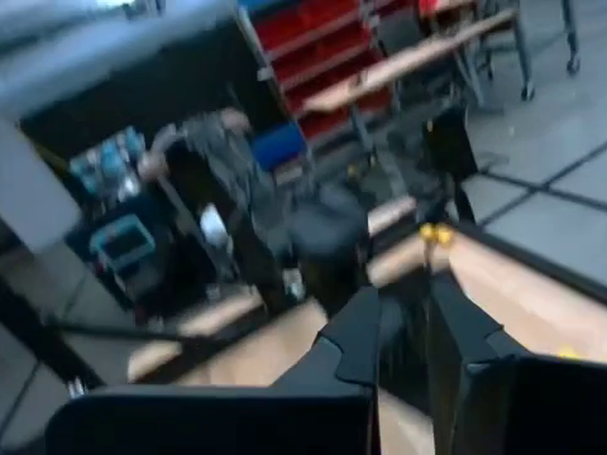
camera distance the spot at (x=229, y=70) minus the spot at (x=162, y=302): 1.26 m
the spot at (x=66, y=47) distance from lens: 4.21 m
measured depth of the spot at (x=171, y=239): 2.96 m
